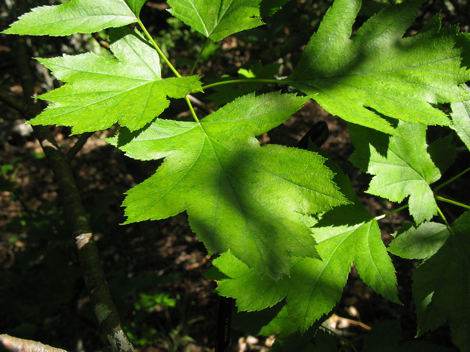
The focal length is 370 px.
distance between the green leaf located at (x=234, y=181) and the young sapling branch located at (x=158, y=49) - 0.064m
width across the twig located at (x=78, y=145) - 0.004m
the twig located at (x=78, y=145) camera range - 0.194m
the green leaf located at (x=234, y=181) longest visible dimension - 0.084m
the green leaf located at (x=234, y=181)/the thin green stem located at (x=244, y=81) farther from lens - the thin green stem
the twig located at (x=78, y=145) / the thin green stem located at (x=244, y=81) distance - 0.095m
